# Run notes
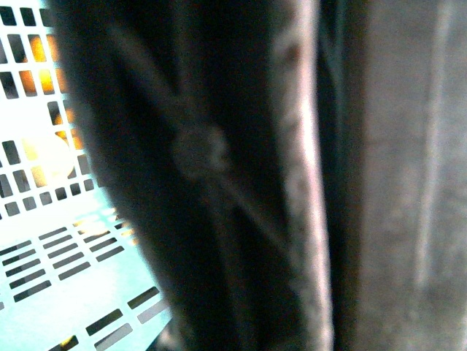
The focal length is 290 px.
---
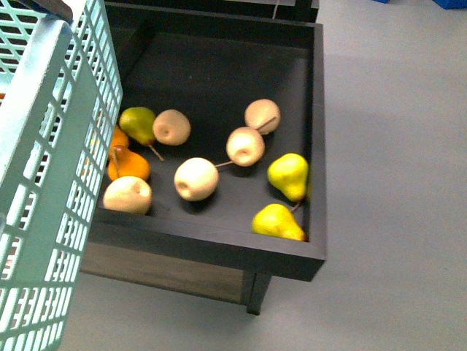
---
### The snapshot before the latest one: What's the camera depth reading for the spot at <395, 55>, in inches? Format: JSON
{"estimate_in": 2.2}

